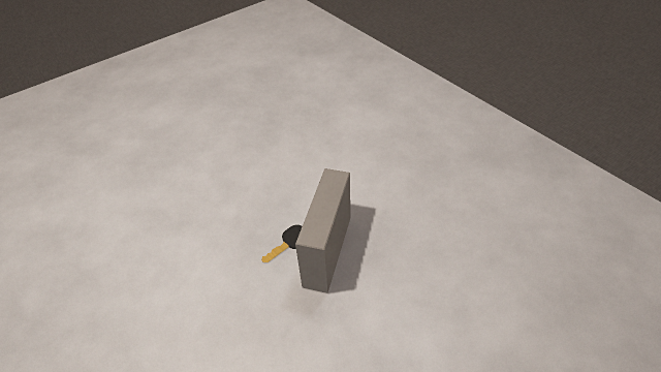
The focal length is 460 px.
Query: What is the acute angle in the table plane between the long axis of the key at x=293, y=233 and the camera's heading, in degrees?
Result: 50
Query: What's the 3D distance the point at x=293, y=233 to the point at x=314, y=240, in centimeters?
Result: 8.8
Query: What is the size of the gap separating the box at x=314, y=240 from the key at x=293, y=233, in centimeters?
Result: 0.9
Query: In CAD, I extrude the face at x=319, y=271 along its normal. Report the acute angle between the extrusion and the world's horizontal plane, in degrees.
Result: 0
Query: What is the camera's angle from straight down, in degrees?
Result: 43
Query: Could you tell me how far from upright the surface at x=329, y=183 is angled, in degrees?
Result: 90
